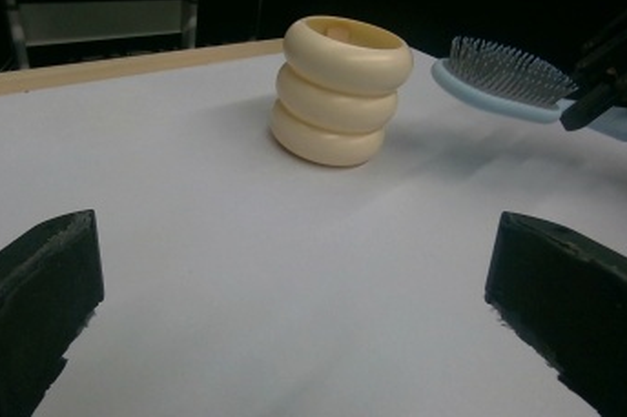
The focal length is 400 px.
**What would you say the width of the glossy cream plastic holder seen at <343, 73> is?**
9.8 centimeters

